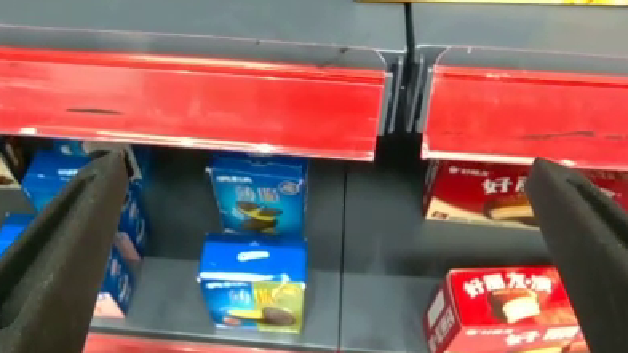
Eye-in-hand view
camera to the spot at x=187, y=80 distance pls
In m, please. Just the number.

0.218

Give me the depth of the spot at x=210, y=198. In m, please. Just the number.

0.651

Need the closer of the spot at x=500, y=176 and the spot at x=489, y=64 to the camera.

spot at x=489, y=64

Estimate the camera's range to the spot at x=421, y=312. In m, please. Just the number.

0.585

Which object has the greater depth, the spot at x=489, y=318 or the spot at x=344, y=222?

spot at x=344, y=222

What's the 3D distance the spot at x=489, y=318 to the spot at x=187, y=80, in m? Just the number.

0.368

In three-dimensional space, how far apart are the spot at x=421, y=312 and the spot at x=344, y=222, in m? Just the number.

0.139

